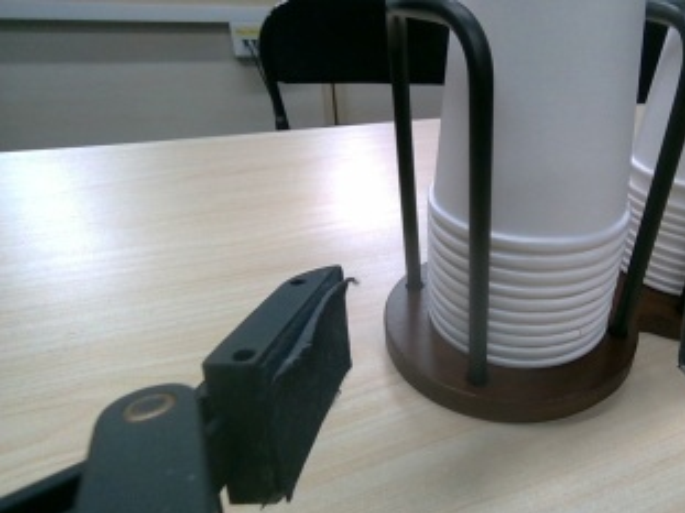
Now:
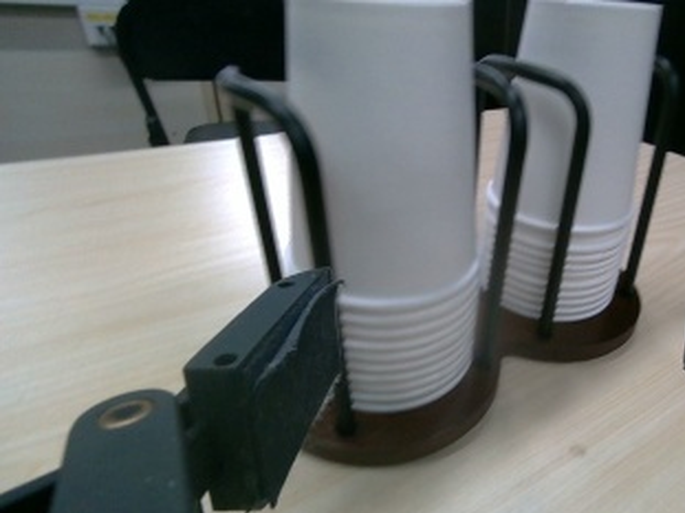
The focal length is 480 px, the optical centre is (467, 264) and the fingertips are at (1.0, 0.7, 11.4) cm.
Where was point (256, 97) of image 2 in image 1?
[432, 5]
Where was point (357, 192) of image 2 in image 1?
[520, 113]
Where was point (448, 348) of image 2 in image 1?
[588, 304]
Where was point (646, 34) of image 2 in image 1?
out of view
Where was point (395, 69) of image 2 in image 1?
out of view
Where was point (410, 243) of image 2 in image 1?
[568, 174]
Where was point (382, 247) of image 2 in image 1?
[538, 176]
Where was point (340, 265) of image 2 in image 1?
[495, 191]
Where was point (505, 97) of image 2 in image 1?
[683, 23]
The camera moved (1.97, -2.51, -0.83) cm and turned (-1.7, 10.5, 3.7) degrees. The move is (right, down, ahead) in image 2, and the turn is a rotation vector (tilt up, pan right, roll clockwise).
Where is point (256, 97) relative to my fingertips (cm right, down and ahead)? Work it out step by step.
Match in image 1: (432, 5)
Lens distortion: small
Corrected for the turn = (432, 5) rotated by (1.7, -10.5, -3.7) degrees = (322, -17)
Parallax in y = -17 - 97 = -114 px
Pixels from centre = -17 - 264 = -281 px
Depth = (focal length · move down - pixels from centre · move ahead) / parallax = (480 · (-2.51) - (-281) · (-0.83)) / (-114) = (-1204.8 - 233.23) / (-114) = -1438.03 / (-114) = 12.6 cm
Right of the camera = (x - centre x) · depth / focal length = (256 - 467) · 12.6 / 480 = -5.5 cm
Down from the camera = (y - centre y) · depth / focal length = (97 - 264) · 12.6 / 480 = -4.4 cm
From the fingertips = (right, down, depth) - fingertips = (-5.5, -4.4, 12.6) - (1.0, 0.7, 11.4) = (-6.5, -5.1, 1.2) cm
Between the fingers? no
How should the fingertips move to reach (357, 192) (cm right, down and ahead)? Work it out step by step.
Match in image 1: (520, 113)
Lens distortion: small
Corrected for the turn = (520, 113) rotated by (1.7, -10.5, -3.7) degrees = (421, 97)
Parallax in y = 97 - 192 = -95 px
Pixels from centre = 97 - 264 = -167 px
Depth = (focal length · move down - pixels from centre · move ahead) / parallax = (480 · (-2.51) - (-167) · (-0.83)) / (-95) = (-1204.8 - 138.61) / (-95) = -1343.41 / (-95) = 14.1 cm
Right of the camera = (x - centre x) · depth / focal length = (357 - 467) · 14.1 / 480 = -3.2 cm
Down from the camera = (y - centre y) · depth / focal length = (192 - 264) · 14.1 / 480 = -2.1 cm
From the fingertips = (right, down, depth) - fingertips = (-3.2, -2.1, 14.1) - (1.0, 0.7, 11.4) = (-4.2, -2.8, 2.7) cm
Between the fingers? no
